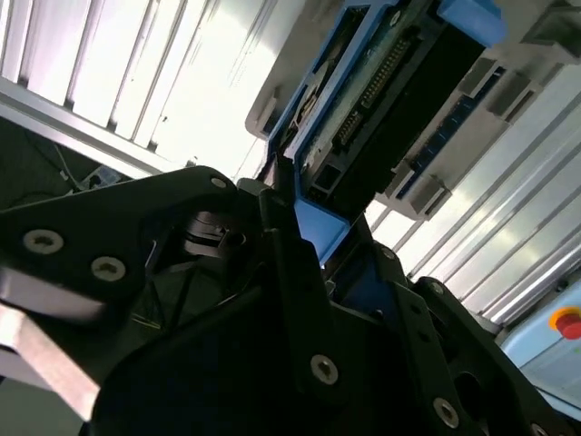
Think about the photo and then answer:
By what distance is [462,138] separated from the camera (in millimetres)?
334

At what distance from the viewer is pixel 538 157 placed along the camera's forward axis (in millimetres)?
351

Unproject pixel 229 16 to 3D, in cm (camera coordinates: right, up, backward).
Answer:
(-4.8, 16.1, -28.9)

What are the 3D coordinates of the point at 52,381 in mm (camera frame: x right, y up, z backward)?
(-40, -28, -60)

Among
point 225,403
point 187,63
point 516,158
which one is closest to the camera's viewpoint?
point 225,403

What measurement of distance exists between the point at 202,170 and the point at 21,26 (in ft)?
0.984

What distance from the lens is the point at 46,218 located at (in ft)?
0.223

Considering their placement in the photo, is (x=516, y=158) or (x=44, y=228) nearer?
(x=44, y=228)

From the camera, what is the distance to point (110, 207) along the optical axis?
0.079 m

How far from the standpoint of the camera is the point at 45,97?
0.319 m

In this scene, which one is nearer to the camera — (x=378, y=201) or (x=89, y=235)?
(x=89, y=235)

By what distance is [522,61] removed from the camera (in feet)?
0.984

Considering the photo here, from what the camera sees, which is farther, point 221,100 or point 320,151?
point 221,100

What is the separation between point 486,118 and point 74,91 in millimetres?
370

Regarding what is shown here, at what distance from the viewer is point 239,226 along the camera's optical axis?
0.106 metres

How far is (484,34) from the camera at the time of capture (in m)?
0.090

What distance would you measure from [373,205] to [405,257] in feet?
0.266

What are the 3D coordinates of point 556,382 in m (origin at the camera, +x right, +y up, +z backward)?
(0.358, -0.223, -0.476)

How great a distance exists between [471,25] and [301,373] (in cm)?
9.1

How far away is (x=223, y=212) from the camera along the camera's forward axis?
104 mm

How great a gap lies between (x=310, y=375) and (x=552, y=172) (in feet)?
1.320

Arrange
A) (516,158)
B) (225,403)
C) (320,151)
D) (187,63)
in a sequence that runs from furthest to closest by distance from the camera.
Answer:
(516,158) > (187,63) > (320,151) > (225,403)

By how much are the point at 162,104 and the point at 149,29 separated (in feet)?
0.199
